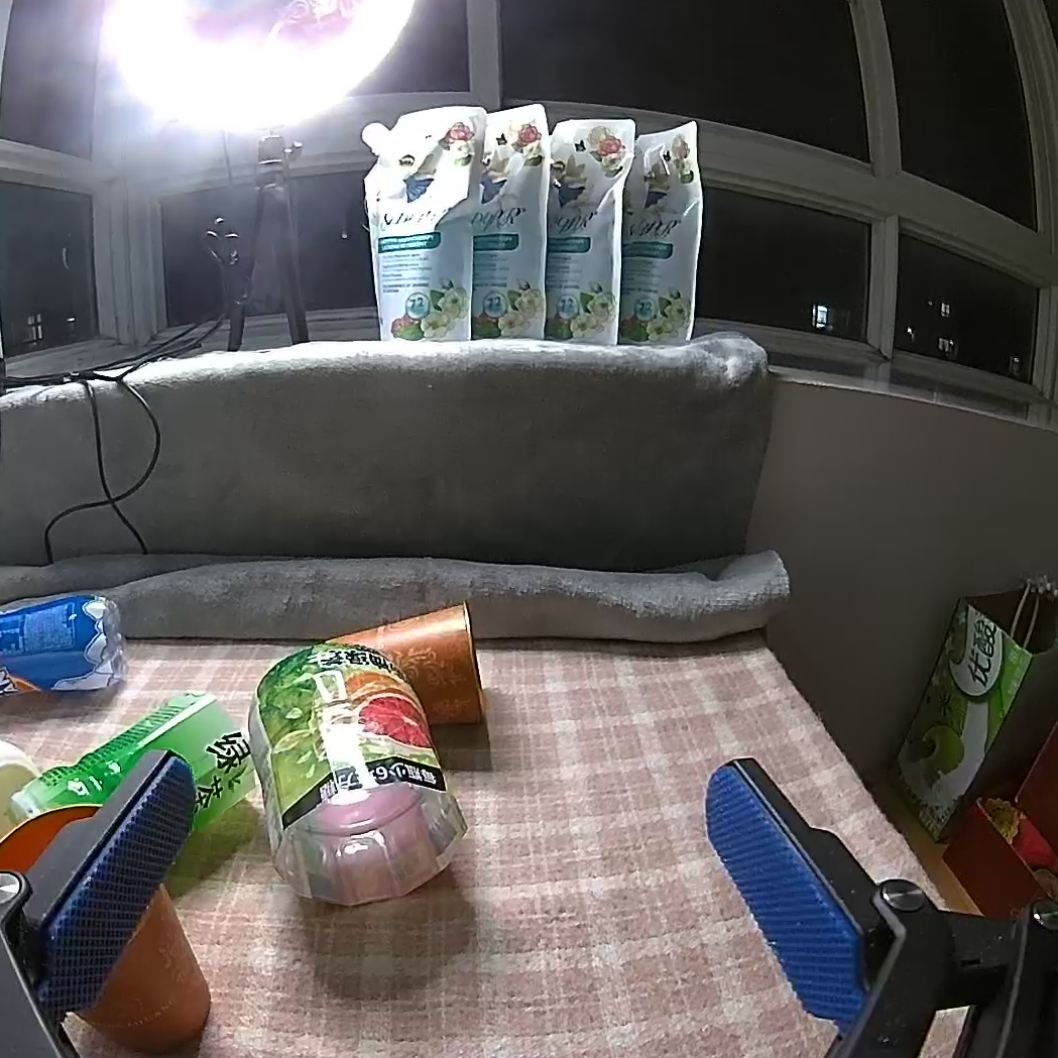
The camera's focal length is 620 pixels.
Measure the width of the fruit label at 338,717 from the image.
Probably around 7.6 cm.
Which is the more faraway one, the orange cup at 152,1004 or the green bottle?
The green bottle is more distant.
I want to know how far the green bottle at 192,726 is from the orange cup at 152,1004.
That's roughly 14.0 cm.
